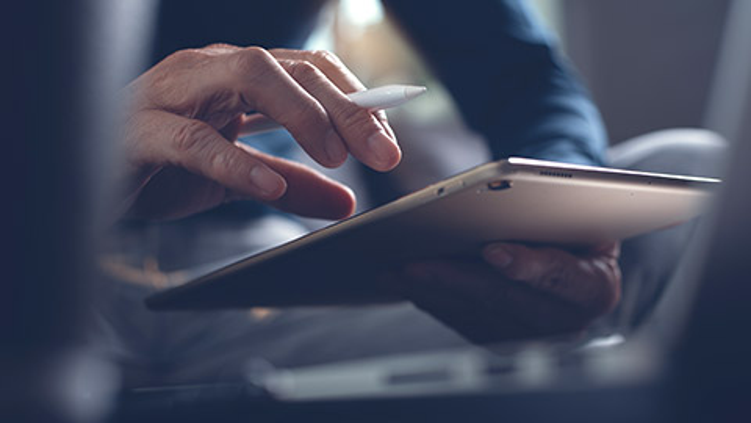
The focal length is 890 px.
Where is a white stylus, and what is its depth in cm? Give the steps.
Location: (357, 97)
Opposite edges: (241, 129), (426, 88)
Span in the image = √((426 − 241)² + (129 − 88)²) = 189 px
True span ≈ 9.9 cm
Distance from the camera = focal length × true span ÷ span in the image = 890 × 9.9 ÷ 189 = 46.6 cm
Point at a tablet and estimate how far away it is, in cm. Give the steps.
Location: (448, 234)
Opposite edges: (147, 300), (715, 182)
Span in the image = √((715 − 147)² + (300 − 182)²) = 580 px
True span ≈ 31.2 cm
Distance from the camera = focal length × true span ÷ span in the image = 890 × 31.2 ÷ 580 = 47.9 cm
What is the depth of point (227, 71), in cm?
46.1
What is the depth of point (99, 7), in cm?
30.3
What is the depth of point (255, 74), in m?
0.458
